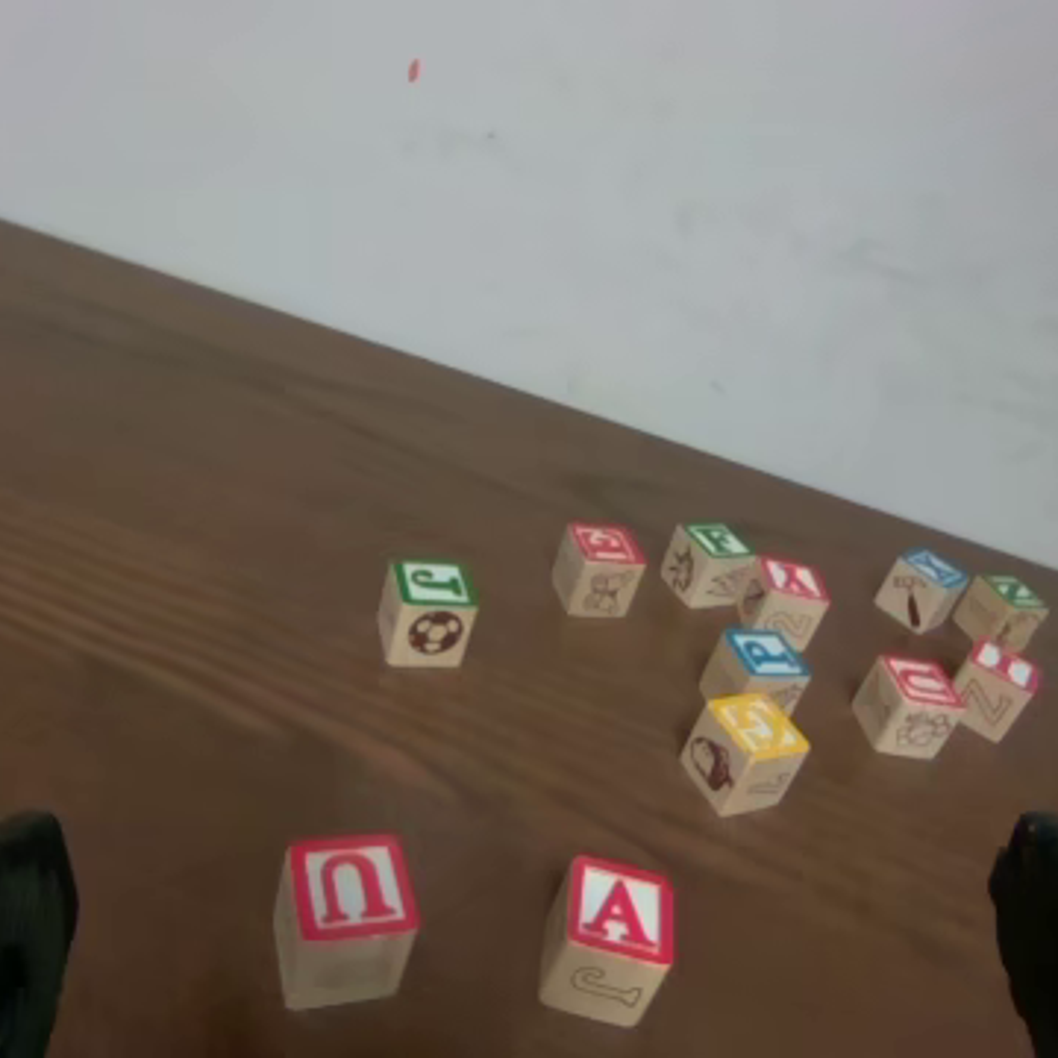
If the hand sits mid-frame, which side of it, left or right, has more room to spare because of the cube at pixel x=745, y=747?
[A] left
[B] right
A
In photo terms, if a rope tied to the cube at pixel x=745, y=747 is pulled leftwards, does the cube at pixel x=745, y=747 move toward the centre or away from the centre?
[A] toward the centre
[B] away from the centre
A
